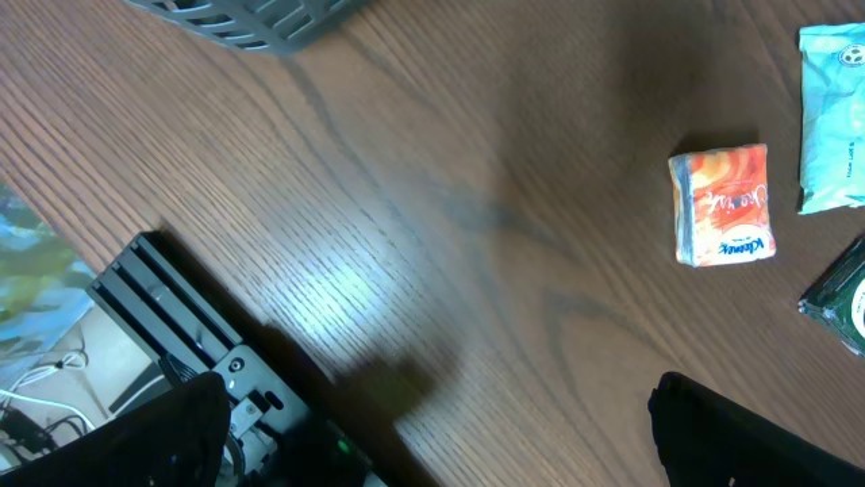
Input: How far is the orange tissue pack near (723, 203) from me, looking through this camera? Reply in plain English.
Output: The orange tissue pack near (723, 203) sits 27.0 centimeters from the camera.
Input: The orange tissue pack near (723, 203), length end to end? Reply in plain English.
Output: Along its longest axis, the orange tissue pack near (723, 203) measures 7.3 centimeters.
Input: What's the depth to the black rail near (177, 318)? Reply in plain English.
Output: The black rail near (177, 318) is at a depth of 30.9 centimeters.
